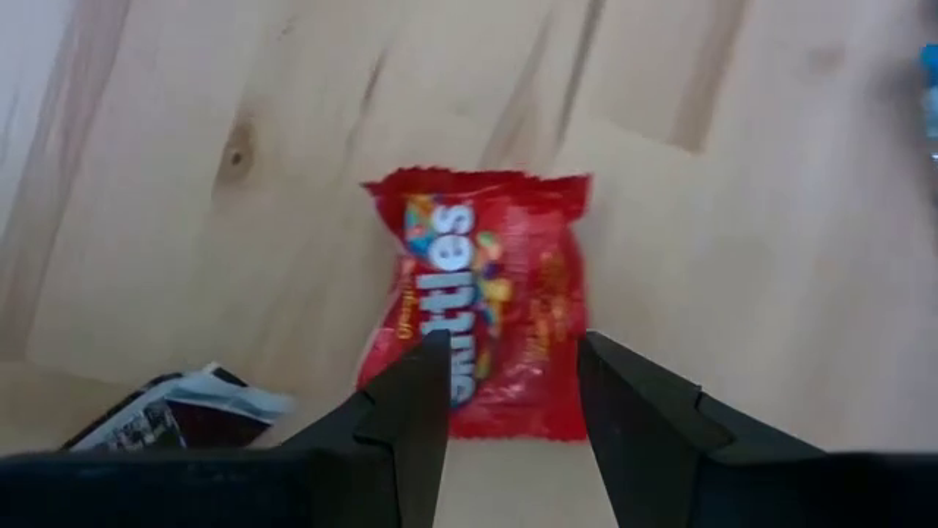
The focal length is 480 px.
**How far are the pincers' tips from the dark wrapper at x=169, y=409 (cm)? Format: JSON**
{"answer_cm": 8.5}

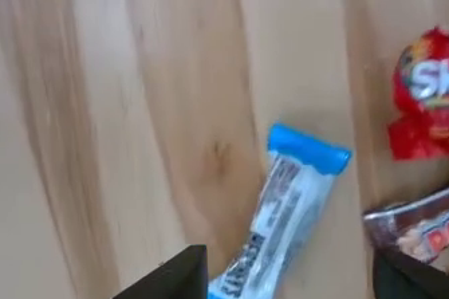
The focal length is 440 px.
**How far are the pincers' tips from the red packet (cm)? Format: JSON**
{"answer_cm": 11.1}

